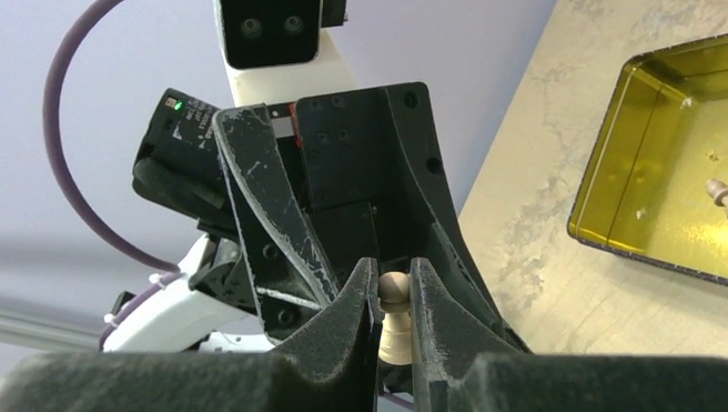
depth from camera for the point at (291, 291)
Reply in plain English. From the lens, the point at (291, 291) is about 20.5 cm away.
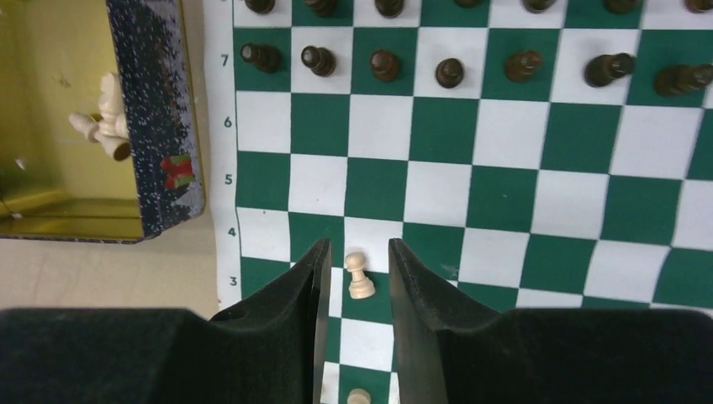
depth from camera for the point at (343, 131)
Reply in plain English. From the lens, the point at (343, 131) is about 22.0 cm away.
